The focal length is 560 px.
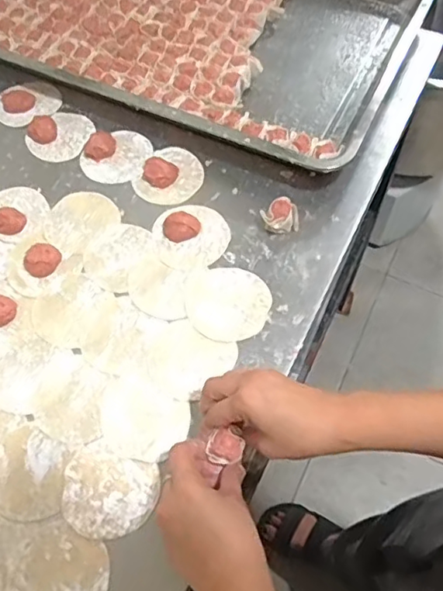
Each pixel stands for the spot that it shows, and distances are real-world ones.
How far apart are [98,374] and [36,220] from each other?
0.20 m

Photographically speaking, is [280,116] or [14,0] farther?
[14,0]

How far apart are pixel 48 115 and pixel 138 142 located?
124 mm

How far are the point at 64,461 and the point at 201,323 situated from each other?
17.7 centimetres

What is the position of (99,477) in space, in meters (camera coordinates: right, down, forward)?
(-0.107, 0.158, 0.504)

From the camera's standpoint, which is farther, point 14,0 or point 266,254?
point 14,0

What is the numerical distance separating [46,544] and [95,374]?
14.6cm

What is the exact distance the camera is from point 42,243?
61.3 centimetres

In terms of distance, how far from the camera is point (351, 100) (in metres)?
0.68

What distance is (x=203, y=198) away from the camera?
63.0cm

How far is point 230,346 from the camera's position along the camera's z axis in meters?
0.55

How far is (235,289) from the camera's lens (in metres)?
0.58

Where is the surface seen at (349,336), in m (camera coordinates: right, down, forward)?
(0.324, 0.103, 1.437)

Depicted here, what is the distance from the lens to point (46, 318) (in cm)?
57.2

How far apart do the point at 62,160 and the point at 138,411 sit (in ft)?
1.07

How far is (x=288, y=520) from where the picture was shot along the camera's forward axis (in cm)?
118.0

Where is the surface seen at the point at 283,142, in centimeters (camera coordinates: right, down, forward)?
(7.1, -17.5, 62.7)

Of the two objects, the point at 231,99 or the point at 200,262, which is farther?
the point at 231,99

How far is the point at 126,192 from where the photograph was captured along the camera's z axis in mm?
639

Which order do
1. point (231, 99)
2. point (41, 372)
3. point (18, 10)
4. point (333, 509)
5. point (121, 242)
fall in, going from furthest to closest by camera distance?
point (333, 509) → point (18, 10) → point (231, 99) → point (121, 242) → point (41, 372)

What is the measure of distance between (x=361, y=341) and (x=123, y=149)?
0.95 m

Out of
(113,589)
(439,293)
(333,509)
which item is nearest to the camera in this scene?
(113,589)

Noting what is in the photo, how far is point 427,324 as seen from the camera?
56.23 inches
